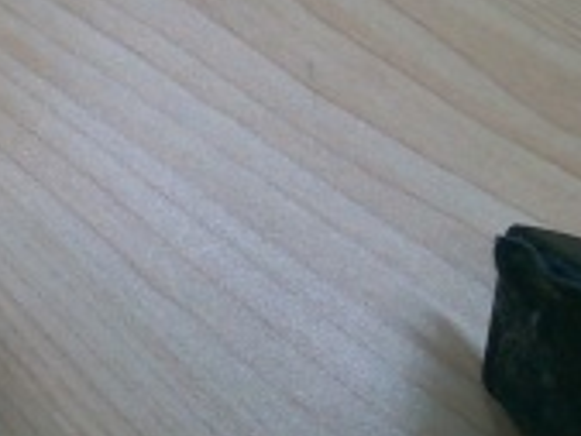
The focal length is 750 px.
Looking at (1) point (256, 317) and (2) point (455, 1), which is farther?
(2) point (455, 1)

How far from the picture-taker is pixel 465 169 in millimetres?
129

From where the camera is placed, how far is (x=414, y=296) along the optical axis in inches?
4.57

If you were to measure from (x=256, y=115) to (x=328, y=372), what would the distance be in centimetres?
4.4

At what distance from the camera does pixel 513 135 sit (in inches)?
5.27

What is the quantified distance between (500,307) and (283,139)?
1.84 inches

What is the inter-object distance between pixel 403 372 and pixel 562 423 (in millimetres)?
28

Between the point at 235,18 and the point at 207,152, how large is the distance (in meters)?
0.029

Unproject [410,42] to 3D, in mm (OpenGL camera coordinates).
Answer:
(20, 31, -140)

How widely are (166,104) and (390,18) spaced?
45 millimetres

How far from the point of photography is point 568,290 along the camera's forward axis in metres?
0.082

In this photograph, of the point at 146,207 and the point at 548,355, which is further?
the point at 146,207

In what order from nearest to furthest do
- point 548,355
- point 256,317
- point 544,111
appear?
point 548,355, point 256,317, point 544,111

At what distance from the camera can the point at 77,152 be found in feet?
0.382

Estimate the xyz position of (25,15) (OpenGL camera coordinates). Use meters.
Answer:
(-0.047, 0.037, -0.128)

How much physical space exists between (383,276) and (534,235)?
0.095 ft

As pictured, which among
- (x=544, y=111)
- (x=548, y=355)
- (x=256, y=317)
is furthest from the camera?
(x=544, y=111)

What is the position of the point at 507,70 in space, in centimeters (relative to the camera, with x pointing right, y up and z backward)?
(3.7, 2.6, -14.1)

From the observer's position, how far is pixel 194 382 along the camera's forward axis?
0.103m

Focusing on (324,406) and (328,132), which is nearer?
(324,406)

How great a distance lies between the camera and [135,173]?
11.7 cm

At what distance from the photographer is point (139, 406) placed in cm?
10.0

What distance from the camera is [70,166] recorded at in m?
0.115
